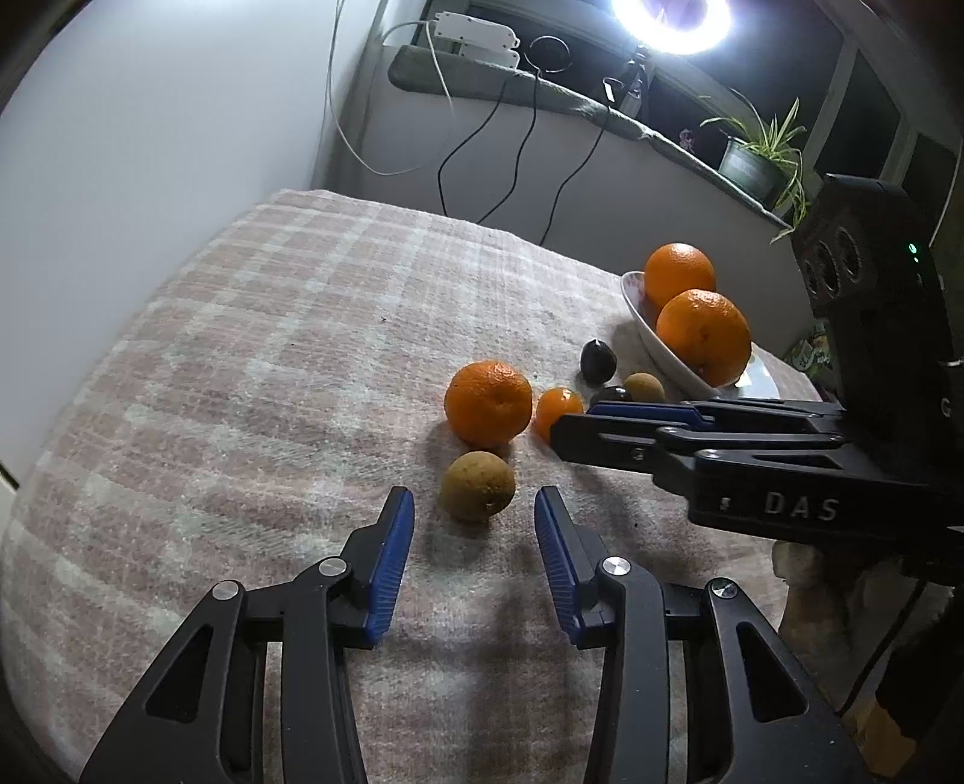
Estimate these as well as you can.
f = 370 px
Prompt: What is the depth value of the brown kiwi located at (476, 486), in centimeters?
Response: 12 cm

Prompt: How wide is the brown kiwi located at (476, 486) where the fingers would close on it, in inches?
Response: 1 in

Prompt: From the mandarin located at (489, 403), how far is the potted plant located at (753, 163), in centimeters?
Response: 83 cm

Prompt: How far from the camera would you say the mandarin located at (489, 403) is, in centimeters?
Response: 15 cm

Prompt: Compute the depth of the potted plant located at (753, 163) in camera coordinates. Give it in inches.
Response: 19 in

